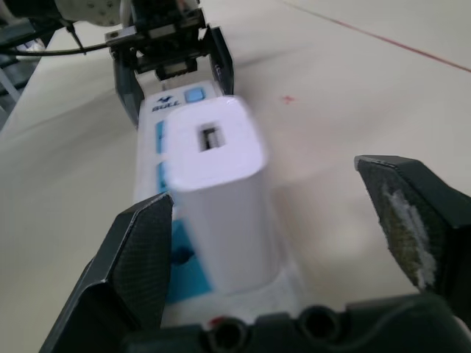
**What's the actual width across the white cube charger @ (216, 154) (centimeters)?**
2.3

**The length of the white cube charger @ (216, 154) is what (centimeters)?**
6.3

